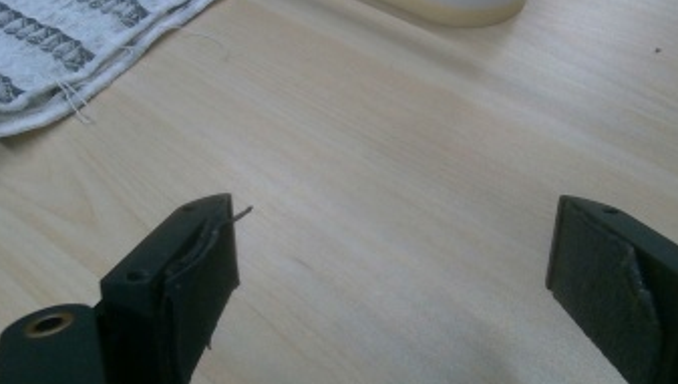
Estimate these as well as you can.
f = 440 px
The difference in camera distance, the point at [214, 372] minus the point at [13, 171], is -4.8 cm.
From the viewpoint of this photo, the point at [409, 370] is 12.4 cm away.
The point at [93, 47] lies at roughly 20.4 cm from the camera.
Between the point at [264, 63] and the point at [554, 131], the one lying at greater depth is the point at [264, 63].
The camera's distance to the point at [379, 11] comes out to 21.5 cm.
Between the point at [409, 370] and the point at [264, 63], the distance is 14.4 cm.
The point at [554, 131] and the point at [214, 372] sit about 14.7 cm from each other.
